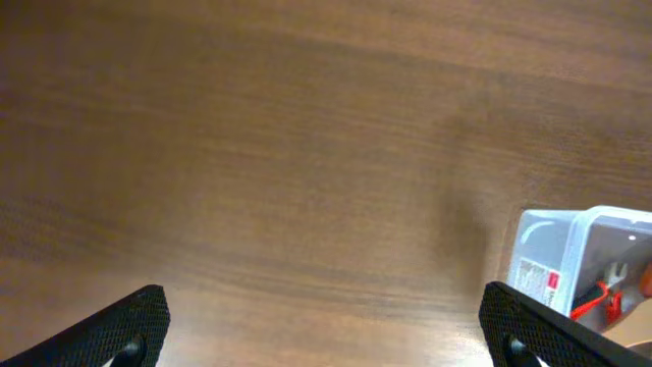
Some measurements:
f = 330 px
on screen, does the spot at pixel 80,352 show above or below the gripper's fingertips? Below
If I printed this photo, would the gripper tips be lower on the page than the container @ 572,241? Yes
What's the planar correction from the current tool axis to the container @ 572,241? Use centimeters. 19.0 cm to the right / 7.9 cm down
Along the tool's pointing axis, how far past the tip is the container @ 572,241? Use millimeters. About 138 mm
